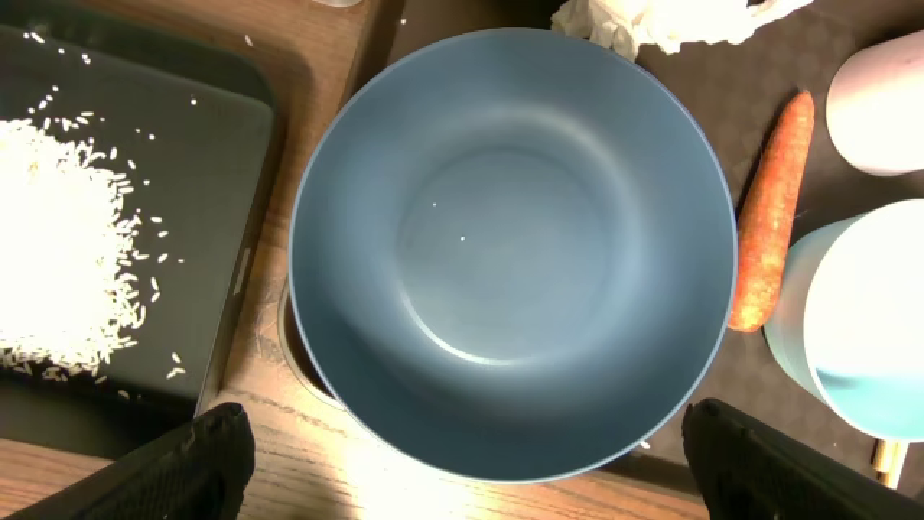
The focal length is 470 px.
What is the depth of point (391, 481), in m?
0.26
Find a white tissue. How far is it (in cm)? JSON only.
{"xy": [624, 23], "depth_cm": 23.5}
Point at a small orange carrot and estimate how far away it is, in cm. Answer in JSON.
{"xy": [765, 224], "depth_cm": 24.4}
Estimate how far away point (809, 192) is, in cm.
26.8
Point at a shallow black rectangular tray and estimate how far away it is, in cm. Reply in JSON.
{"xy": [207, 159], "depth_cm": 23.8}
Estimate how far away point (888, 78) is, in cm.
23.7
